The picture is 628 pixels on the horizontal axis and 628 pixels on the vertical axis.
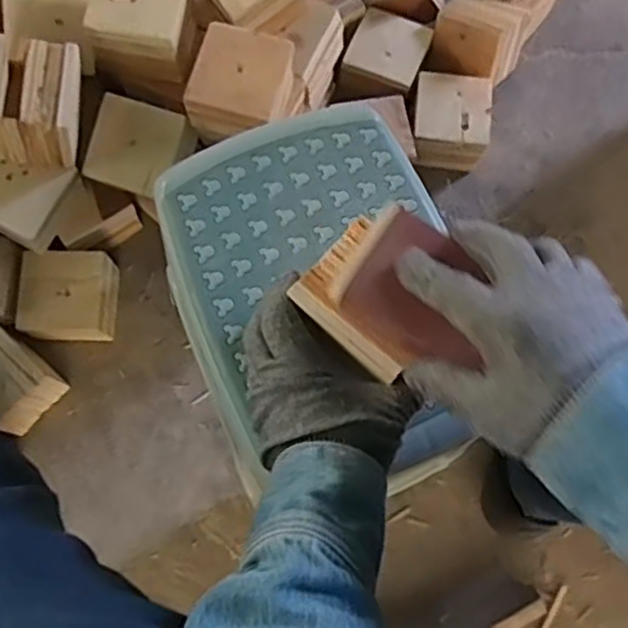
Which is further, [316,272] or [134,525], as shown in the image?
[134,525]

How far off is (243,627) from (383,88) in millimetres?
719

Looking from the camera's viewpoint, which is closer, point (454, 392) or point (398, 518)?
point (454, 392)

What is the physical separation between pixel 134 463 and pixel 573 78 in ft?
2.576

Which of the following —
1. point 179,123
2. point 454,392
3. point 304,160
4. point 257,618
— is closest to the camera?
point 257,618

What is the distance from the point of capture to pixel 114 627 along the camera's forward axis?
363 millimetres

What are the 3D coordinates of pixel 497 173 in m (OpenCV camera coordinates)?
(0.247, -0.189, 0.935)

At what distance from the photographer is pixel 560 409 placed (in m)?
0.360

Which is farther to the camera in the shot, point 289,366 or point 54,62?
point 54,62

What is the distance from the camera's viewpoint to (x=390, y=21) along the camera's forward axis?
0.884m

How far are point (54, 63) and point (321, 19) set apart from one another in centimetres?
30.2

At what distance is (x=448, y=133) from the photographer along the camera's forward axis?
2.820 ft

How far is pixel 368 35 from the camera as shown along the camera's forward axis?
2.882 ft

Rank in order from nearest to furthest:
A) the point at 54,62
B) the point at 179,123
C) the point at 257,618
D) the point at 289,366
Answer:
the point at 257,618
the point at 289,366
the point at 54,62
the point at 179,123

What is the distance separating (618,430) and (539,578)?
51.8 centimetres

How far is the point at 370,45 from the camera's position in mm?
878

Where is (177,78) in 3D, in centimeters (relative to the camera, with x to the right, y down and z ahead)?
(-15.2, -26.2, 75.9)

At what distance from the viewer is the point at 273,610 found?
14.24 inches

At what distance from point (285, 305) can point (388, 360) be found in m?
0.078

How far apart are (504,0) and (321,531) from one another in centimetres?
76.4

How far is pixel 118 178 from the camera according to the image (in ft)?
2.488

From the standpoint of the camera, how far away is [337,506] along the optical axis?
40.3cm

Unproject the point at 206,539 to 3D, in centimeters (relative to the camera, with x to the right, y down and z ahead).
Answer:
(-12.5, 26.0, 81.2)
